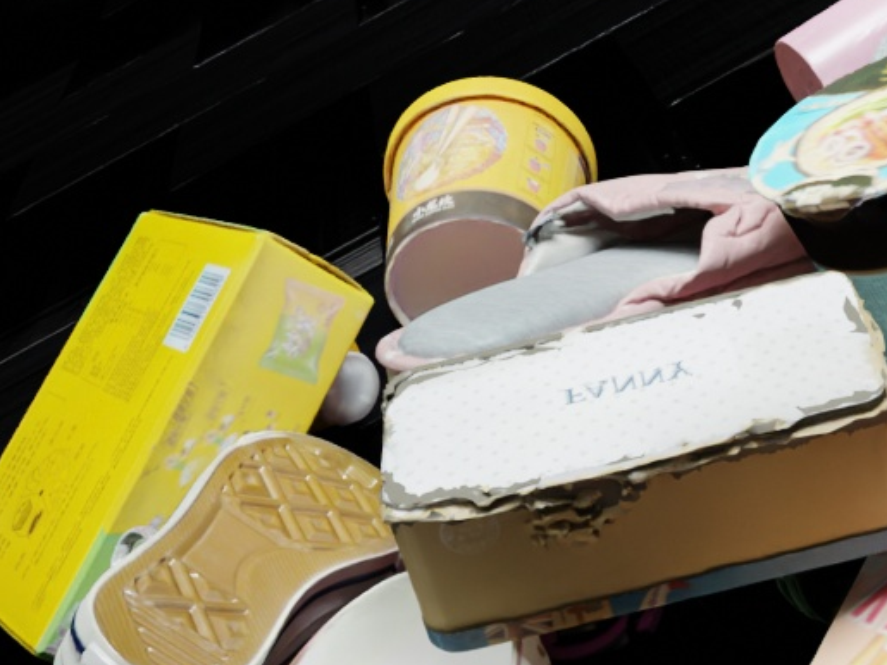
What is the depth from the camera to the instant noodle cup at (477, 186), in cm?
84.6
